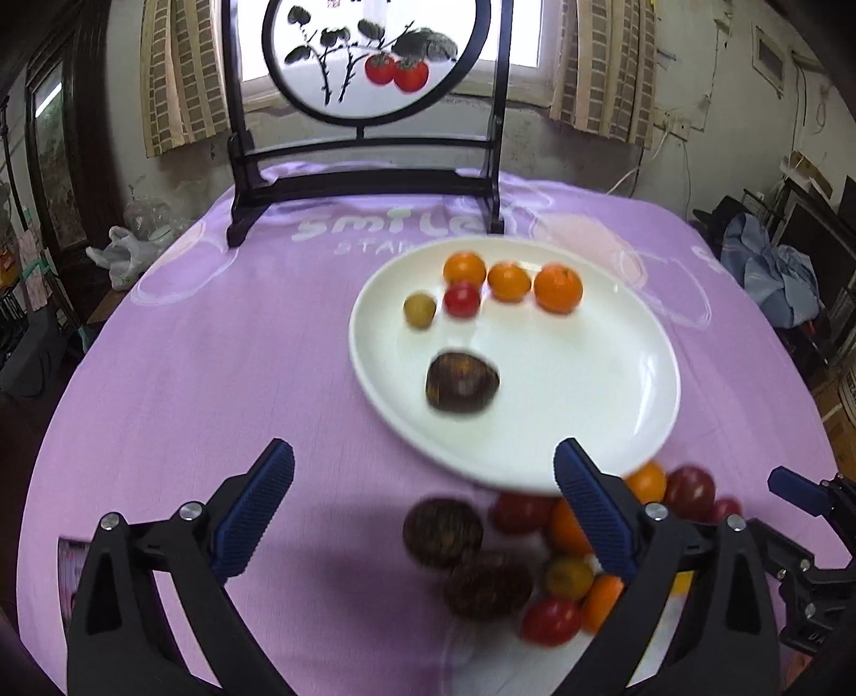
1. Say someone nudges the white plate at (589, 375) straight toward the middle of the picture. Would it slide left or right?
left
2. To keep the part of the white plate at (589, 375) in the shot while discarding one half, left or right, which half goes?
left
